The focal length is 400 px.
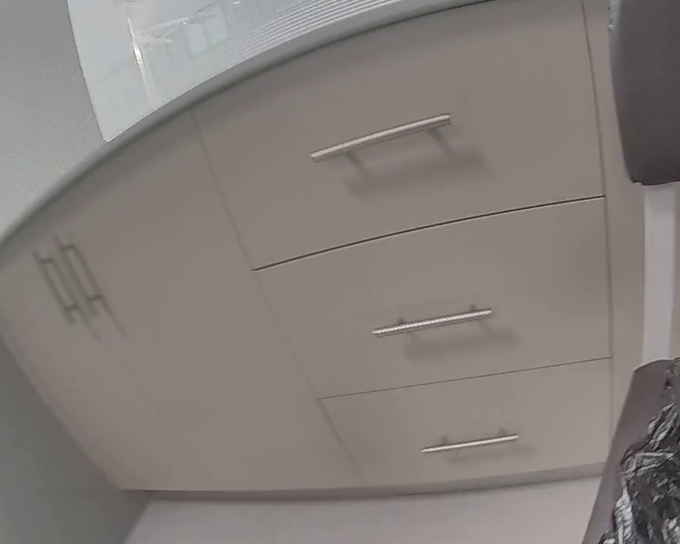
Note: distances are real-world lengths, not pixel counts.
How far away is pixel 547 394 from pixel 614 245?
0.23 metres

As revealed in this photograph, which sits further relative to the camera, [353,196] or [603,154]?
[353,196]

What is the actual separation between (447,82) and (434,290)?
0.778ft

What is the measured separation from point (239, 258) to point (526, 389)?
43.4cm

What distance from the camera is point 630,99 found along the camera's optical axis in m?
0.23

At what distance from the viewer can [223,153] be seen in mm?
505

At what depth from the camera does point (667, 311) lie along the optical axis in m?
0.27

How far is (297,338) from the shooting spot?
579mm

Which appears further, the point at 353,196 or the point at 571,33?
the point at 353,196

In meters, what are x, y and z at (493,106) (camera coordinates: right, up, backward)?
(0.145, 0.174, -0.379)

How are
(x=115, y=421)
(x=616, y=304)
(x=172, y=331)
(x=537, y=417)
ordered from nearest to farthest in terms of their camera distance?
(x=616, y=304), (x=537, y=417), (x=172, y=331), (x=115, y=421)

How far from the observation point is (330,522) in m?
0.76

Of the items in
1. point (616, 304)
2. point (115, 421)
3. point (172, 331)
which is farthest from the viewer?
point (115, 421)

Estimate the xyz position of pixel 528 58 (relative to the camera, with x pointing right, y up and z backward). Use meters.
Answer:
(0.168, 0.221, -0.350)

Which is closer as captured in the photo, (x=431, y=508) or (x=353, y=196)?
(x=353, y=196)

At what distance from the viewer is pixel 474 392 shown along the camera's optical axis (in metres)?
0.52

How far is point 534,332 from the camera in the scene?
1.493ft

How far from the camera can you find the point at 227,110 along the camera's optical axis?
1.582ft

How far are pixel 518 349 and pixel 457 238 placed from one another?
6.73 inches

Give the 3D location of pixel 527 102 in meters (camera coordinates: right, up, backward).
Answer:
(0.176, 0.180, -0.365)

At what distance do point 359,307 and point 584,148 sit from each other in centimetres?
33.1

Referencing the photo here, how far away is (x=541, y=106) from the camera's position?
1.186 feet

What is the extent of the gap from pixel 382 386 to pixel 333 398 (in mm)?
89
